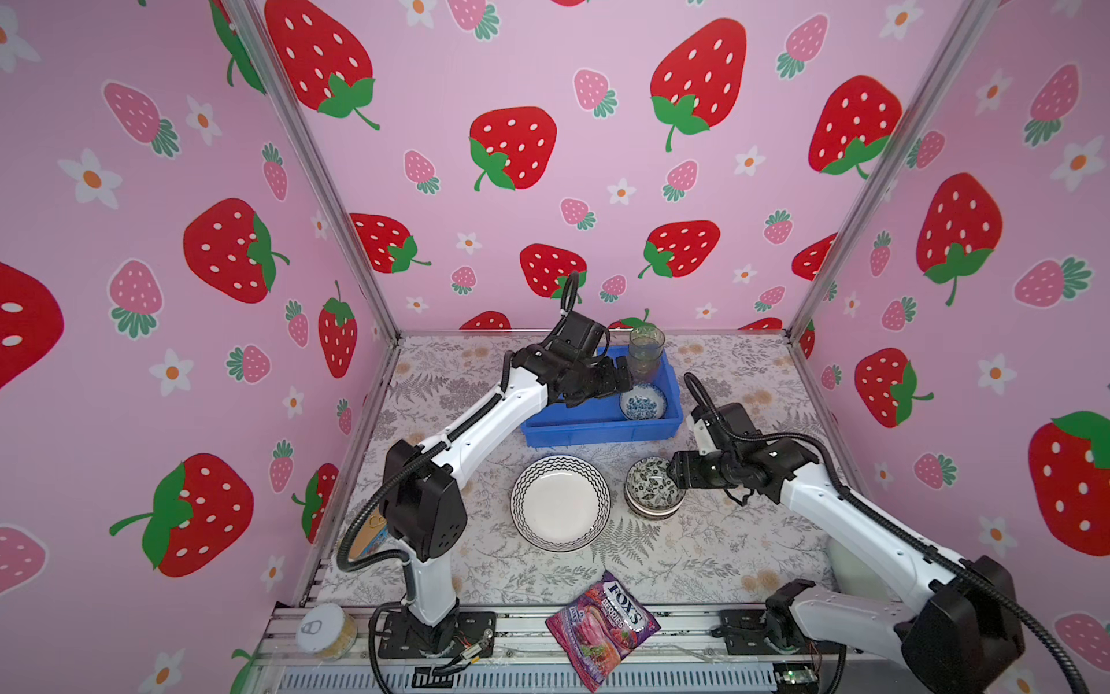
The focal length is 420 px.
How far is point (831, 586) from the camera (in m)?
0.81
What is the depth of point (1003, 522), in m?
0.67
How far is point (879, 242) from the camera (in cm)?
93.9
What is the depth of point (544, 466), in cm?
92.8
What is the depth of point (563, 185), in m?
0.95
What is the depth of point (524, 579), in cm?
81.9
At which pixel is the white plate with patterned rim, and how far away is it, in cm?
(559, 502), 89.0 cm
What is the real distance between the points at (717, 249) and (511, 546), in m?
0.85
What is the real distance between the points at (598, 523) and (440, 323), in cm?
74.7
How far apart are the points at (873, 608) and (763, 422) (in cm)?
55.4
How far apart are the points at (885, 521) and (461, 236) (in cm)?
98.6
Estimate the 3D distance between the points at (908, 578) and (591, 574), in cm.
53.2
